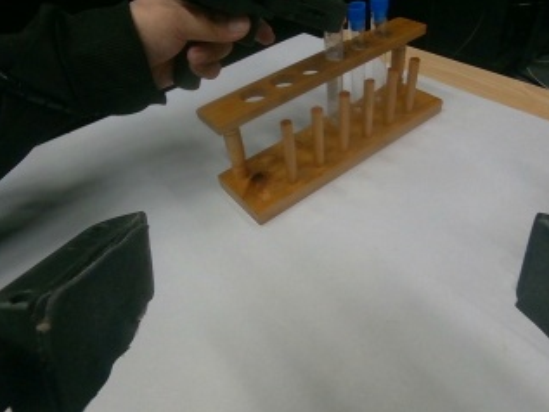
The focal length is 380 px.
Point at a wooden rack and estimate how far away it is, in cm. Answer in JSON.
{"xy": [272, 179], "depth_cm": 33.3}
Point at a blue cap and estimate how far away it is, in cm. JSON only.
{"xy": [359, 21], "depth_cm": 32.4}
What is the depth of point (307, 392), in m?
0.219
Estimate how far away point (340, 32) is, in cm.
31.2
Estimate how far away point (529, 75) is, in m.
1.599
